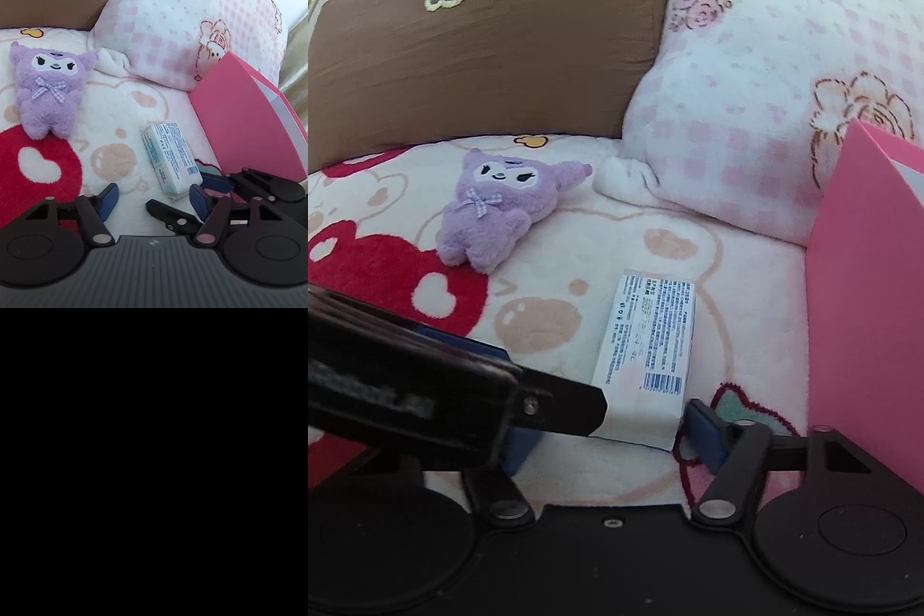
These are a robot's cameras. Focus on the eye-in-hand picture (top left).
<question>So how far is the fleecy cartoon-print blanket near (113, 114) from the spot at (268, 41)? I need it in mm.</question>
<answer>486 millimetres</answer>
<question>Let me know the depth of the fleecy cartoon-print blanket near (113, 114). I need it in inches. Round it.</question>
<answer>8 inches</answer>
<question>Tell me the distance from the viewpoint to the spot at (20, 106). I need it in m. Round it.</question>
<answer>0.12 metres</answer>
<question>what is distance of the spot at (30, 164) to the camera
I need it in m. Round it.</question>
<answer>0.12 metres</answer>
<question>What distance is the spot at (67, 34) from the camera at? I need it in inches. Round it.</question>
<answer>8 inches</answer>
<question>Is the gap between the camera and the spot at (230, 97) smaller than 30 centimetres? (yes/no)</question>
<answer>yes</answer>
